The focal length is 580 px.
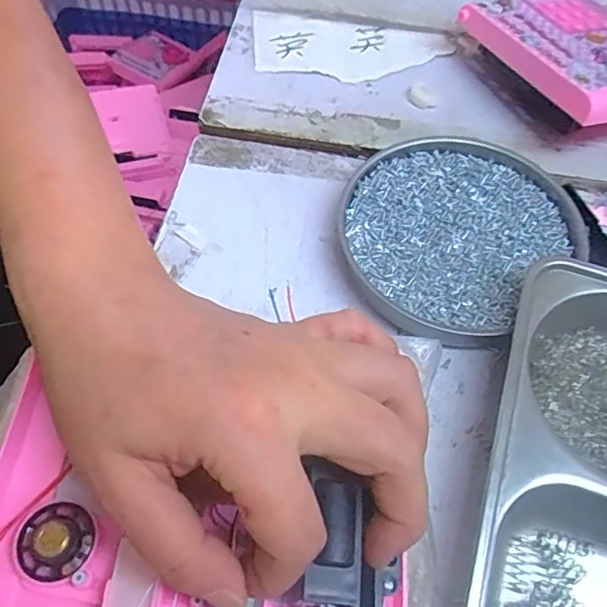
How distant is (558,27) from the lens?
391 millimetres

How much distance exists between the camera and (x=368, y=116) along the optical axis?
1.291 ft

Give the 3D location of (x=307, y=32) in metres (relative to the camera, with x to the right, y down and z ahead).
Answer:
(0.003, -0.205, 0.437)

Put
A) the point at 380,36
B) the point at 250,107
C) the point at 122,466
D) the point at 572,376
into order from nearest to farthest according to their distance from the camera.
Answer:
the point at 122,466 < the point at 572,376 < the point at 250,107 < the point at 380,36

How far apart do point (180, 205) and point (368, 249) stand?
0.119 meters

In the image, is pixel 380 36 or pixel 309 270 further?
pixel 380 36

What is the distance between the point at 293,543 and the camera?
17.2 cm

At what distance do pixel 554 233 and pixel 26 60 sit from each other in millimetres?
289

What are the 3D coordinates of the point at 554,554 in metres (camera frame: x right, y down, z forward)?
(0.111, 0.111, 0.256)

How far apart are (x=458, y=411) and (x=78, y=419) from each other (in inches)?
7.48

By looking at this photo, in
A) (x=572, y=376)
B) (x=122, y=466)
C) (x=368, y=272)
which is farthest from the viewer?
(x=368, y=272)

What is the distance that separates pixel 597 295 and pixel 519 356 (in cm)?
6.1

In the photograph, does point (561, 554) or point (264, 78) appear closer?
point (561, 554)

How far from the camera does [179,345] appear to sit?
0.602 feet

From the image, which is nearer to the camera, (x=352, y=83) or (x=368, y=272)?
(x=368, y=272)

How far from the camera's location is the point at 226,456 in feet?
0.551

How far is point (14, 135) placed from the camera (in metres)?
0.234

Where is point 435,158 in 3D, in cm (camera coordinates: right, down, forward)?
(8.2, -9.1, 36.2)

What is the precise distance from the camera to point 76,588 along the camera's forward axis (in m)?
0.218

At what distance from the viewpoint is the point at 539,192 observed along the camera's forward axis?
0.348 metres

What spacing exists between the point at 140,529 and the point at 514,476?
15.5 cm

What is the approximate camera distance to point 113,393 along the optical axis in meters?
0.175

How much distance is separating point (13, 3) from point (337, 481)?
262mm
